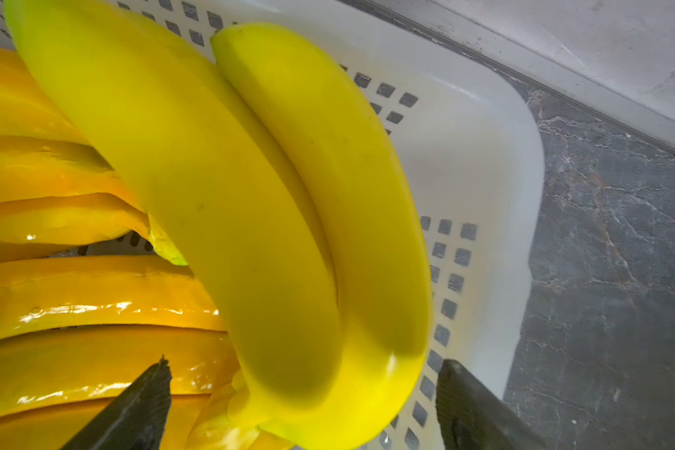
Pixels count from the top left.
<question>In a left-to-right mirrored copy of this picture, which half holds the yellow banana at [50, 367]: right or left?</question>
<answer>right</answer>
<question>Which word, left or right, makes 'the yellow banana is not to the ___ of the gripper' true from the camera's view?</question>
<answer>right</answer>
